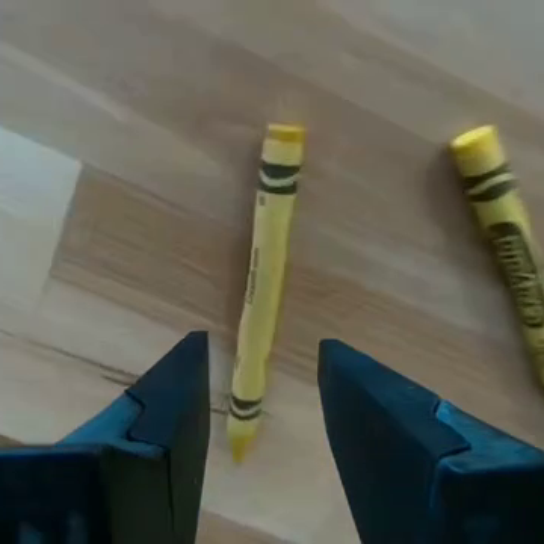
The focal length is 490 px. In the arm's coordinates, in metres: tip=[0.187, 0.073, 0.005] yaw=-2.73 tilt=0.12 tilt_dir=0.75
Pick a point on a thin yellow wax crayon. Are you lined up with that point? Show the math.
Thin yellow wax crayon: at (259, 287)
Where the gripper would land: (277, 324)
Error right in the picture ≈ -0.005 m
Error up in the picture ≈ 0.010 m
Picture right, in the arm's axes = (cos(yaw), sin(yaw)) = (cos(-2.73), sin(-2.73)) = (-0.916, -0.400)
Picture up, in the arm's axes = (-sin(yaw), cos(yaw)) = (0.400, -0.916)
Move = error right × picture right + error up × picture up = -0.005 × (-0.916, -0.400) + 0.010 × (0.400, -0.916) = (0.009, -0.007) m
Target = tip + move = (0.187, 0.073) + (0.009, -0.007) = (0.196, 0.066) m
Distance to move = √(0.009² + (-0.007)²) = 0.011 m
Lined up (within 0.02 m)? 0.011 < 0.02, so yes
